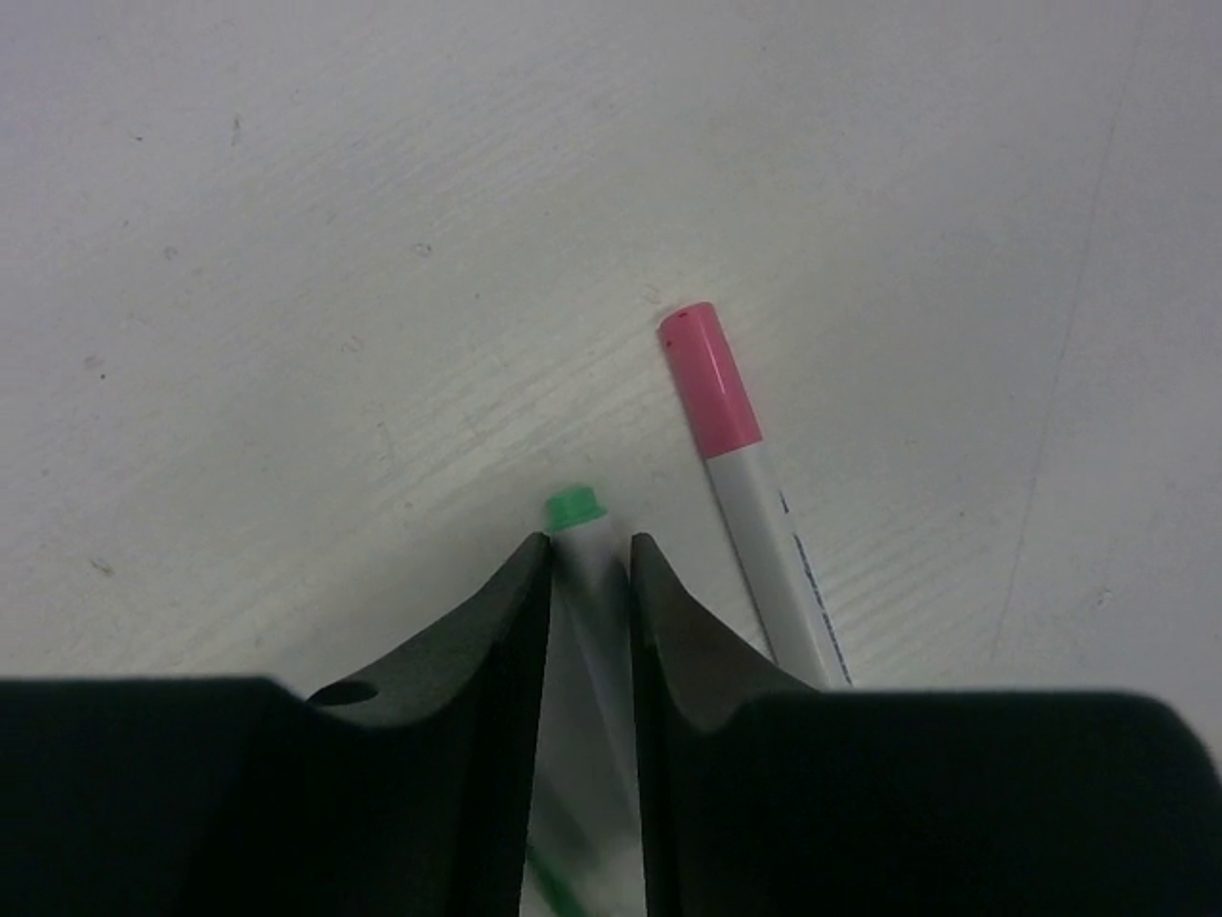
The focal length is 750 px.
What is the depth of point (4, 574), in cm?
14.1
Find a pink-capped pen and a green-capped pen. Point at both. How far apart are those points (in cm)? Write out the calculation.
Pink-capped pen: pixel (711, 383), depth ≈ 14.8 cm
Green-capped pen: pixel (575, 509), depth ≈ 14.7 cm
Gap in the image plane ≈ 3.7 cm
Depth gap = 14.8 - 14.7 = 0.1 cm
Straight-line distance = √(gap in the image plane² + depth gap²) = √(3.7² + 0.1²) = 3.7 cm
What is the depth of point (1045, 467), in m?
0.159
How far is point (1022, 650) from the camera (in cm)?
15.7
